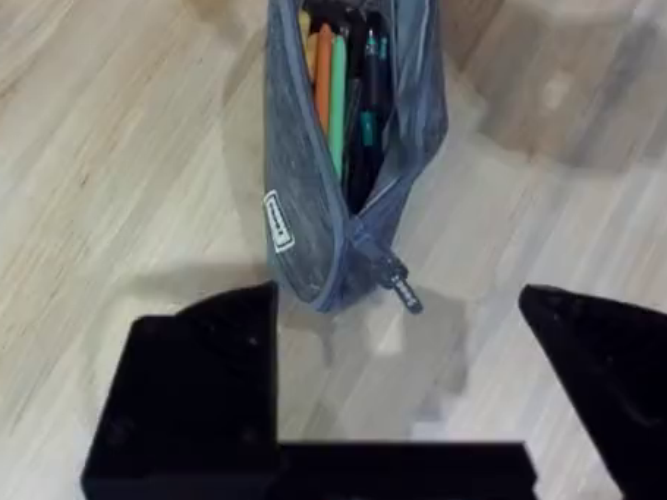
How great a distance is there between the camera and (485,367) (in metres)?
0.386

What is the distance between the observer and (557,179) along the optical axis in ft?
1.357

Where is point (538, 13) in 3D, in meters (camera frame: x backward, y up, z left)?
(-0.430, 0.181, -0.156)

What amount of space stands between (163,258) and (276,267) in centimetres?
8.0

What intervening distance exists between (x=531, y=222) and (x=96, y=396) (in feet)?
1.088

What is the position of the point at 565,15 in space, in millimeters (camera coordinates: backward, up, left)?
(-433, 181, -177)

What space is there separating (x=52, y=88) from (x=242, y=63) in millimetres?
139

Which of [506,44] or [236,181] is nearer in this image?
[236,181]

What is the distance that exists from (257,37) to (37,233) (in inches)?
8.41

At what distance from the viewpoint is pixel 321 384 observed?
14.51 inches

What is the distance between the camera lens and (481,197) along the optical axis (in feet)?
1.324

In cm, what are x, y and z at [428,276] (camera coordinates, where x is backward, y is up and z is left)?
(-39.0, -1.9, -6.7)

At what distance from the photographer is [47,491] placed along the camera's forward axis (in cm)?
33.3

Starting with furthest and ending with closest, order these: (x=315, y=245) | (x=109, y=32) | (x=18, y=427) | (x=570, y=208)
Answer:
(x=570, y=208), (x=109, y=32), (x=18, y=427), (x=315, y=245)

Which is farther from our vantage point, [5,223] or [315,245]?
[5,223]

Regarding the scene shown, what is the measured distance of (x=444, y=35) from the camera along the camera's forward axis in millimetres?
417

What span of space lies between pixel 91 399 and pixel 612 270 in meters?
0.379

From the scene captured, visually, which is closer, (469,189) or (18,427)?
(18,427)

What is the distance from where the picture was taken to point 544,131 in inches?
16.43

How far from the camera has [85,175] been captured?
365mm

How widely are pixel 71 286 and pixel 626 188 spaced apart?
16.10 inches

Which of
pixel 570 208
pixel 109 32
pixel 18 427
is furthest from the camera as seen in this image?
pixel 570 208

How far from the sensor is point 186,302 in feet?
1.191
